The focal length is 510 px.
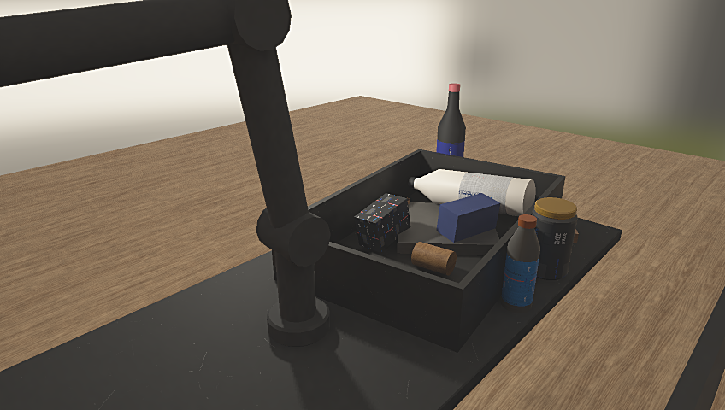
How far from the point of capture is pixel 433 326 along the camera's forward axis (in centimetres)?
83.5

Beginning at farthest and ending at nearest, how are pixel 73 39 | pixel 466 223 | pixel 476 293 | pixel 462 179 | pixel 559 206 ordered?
pixel 462 179 → pixel 466 223 → pixel 559 206 → pixel 476 293 → pixel 73 39

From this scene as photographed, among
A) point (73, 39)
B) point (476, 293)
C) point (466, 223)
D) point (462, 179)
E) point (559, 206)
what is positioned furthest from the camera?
point (462, 179)

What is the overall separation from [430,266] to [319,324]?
29.3cm

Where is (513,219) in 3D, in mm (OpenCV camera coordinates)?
(379, 35, 1286)

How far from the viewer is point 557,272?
1.012m

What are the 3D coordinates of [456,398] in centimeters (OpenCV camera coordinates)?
(13.9, 28.4, 75.2)

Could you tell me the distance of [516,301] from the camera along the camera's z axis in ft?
3.005

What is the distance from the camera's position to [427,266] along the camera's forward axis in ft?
3.411

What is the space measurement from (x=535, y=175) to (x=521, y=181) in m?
0.125

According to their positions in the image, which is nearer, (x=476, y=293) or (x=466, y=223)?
(x=476, y=293)

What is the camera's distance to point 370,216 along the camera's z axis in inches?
43.21

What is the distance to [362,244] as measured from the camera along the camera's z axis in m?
1.136

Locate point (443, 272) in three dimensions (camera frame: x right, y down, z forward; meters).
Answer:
(0.161, 0.134, 1.023)

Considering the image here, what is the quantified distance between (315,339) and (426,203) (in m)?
0.567

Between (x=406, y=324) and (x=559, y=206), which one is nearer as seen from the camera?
(x=406, y=324)

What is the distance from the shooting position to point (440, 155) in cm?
139.3

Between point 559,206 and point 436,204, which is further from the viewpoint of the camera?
point 436,204

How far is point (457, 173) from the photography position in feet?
4.091

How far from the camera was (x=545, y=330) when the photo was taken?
237.8cm

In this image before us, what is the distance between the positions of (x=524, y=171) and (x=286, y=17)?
81.8 cm

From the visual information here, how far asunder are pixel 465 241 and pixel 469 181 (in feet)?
0.558

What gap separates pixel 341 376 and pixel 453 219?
0.451m
